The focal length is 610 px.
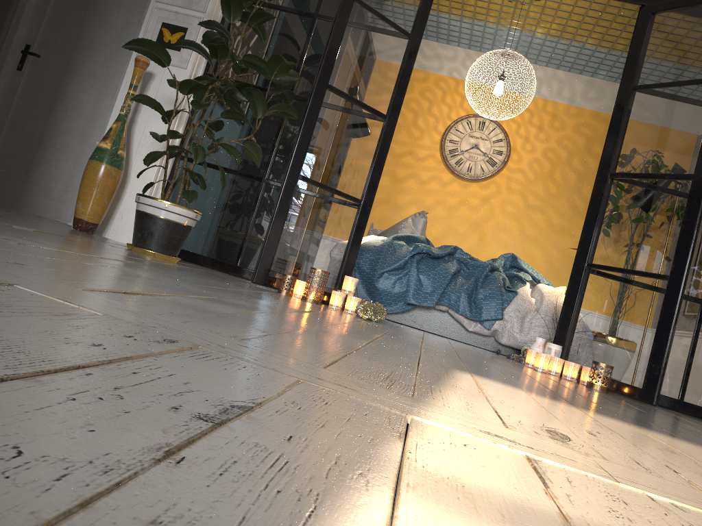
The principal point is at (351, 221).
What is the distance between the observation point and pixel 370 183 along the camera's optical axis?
3.75m

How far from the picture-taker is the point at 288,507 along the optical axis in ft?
1.28

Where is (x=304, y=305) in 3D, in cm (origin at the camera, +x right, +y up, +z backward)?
(-21, -39, -280)

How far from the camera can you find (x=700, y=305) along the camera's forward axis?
11.3ft

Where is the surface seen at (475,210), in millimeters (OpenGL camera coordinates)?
(1301, 115, -6340)

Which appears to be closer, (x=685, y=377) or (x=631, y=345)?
(x=631, y=345)

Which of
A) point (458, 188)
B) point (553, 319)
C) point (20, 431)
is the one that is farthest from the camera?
point (458, 188)

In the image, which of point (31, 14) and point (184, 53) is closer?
point (184, 53)

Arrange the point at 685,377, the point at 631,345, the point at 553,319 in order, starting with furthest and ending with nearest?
the point at 553,319 > the point at 685,377 > the point at 631,345

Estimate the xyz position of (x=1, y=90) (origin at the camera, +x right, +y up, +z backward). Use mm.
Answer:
(-2561, 964, -4439)

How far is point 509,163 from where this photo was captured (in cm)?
636

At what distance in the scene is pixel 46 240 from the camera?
6.75ft

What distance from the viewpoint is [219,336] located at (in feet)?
3.38

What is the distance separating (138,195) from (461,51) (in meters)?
4.49

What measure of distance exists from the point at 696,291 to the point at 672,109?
104cm

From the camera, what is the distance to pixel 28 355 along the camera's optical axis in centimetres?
56

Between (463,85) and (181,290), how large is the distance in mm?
5396

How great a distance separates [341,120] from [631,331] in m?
1.97

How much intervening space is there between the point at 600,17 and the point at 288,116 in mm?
3143

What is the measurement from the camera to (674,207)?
10.6 ft

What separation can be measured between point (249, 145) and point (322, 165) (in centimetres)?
43

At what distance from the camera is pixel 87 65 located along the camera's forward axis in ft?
14.5

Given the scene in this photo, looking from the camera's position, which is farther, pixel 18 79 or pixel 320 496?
pixel 18 79
